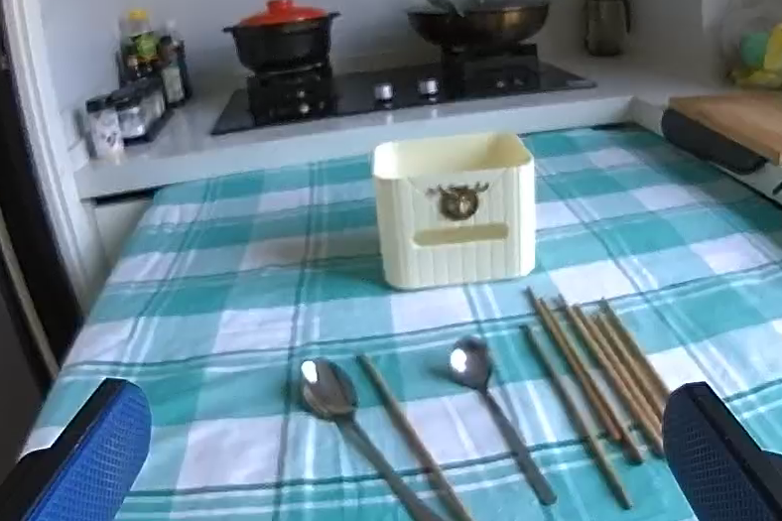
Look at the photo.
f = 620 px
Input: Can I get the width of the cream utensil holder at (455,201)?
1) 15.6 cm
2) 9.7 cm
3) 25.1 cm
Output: 1) 15.6 cm
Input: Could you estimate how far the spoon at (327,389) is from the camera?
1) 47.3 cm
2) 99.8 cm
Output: 1) 47.3 cm
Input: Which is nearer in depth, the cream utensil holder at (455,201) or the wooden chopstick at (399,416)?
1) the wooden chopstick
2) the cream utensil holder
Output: 1) the wooden chopstick
